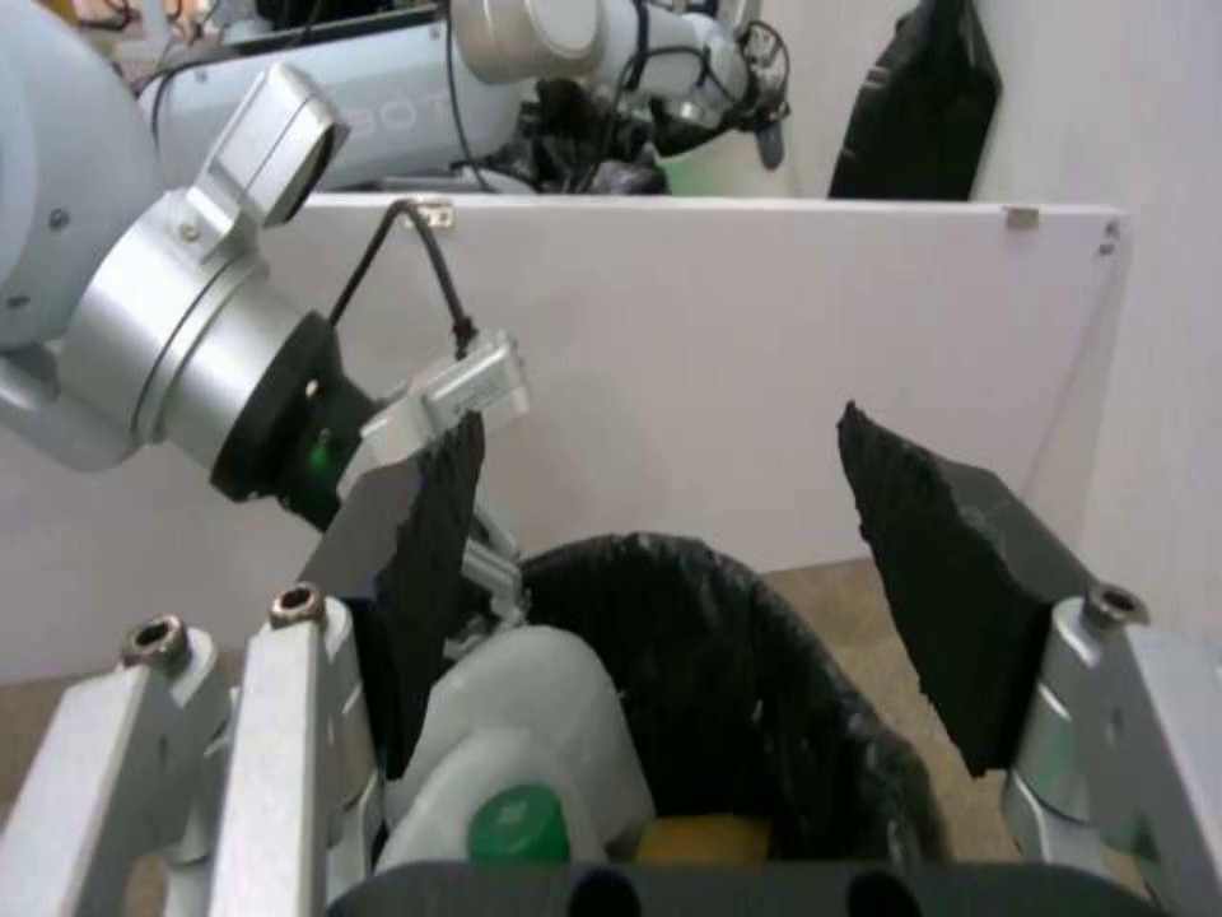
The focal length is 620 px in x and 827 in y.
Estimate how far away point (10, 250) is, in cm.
20.8
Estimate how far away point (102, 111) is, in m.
0.23
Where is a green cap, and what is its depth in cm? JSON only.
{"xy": [519, 823], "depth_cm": 25.6}
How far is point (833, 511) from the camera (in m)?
0.85
